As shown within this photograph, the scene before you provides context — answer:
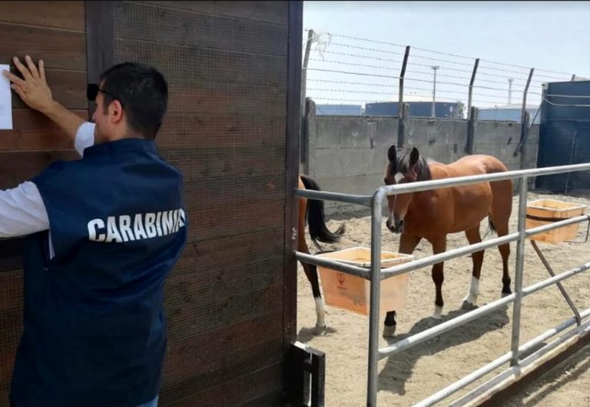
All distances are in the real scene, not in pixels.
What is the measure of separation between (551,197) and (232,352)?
11547mm

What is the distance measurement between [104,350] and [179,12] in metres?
1.26

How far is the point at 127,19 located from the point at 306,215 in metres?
3.05

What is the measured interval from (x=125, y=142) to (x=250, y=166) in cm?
97

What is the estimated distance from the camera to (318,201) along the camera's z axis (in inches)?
183

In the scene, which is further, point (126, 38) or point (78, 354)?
point (126, 38)

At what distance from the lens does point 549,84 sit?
13.8 metres

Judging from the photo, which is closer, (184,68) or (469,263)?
(184,68)

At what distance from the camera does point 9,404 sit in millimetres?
1598

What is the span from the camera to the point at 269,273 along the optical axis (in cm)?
247

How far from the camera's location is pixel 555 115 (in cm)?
1381

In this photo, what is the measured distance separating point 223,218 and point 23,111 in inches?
34.4

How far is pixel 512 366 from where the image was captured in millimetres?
3271

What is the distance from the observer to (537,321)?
4.43 metres

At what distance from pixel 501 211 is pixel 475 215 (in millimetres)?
627

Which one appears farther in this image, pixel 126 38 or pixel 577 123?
pixel 577 123

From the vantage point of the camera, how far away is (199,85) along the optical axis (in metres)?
2.09

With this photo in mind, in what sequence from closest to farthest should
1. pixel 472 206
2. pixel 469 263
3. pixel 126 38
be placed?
pixel 126 38, pixel 472 206, pixel 469 263

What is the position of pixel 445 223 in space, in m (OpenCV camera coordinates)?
(1.25, 0.17, 4.39)

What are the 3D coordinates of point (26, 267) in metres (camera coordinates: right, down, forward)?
(-0.72, 0.17, 1.42)

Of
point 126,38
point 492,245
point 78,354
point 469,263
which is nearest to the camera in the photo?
point 78,354

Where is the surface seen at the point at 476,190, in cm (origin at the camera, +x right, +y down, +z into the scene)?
(166, -12, 484)

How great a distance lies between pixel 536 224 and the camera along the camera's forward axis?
167 inches
